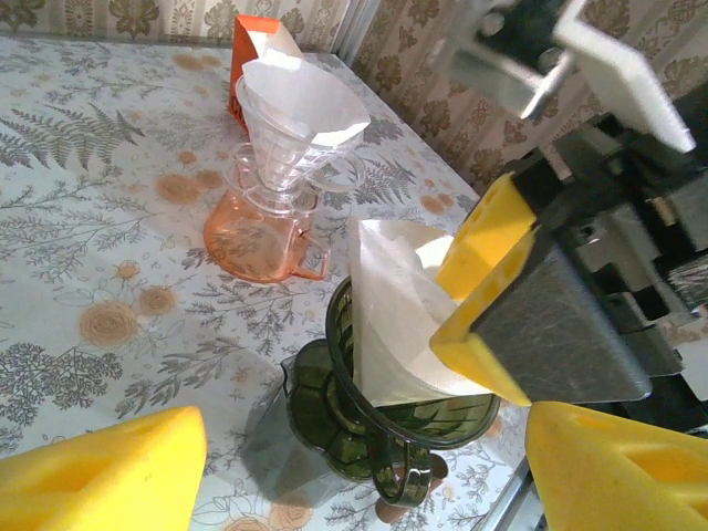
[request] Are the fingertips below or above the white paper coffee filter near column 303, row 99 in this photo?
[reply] Below.
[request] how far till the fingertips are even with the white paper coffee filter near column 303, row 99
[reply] 30.2 centimeters.
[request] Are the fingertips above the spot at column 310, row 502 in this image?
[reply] Yes.
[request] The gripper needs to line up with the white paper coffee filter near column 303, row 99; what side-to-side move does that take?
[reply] 4.7 centimeters left.
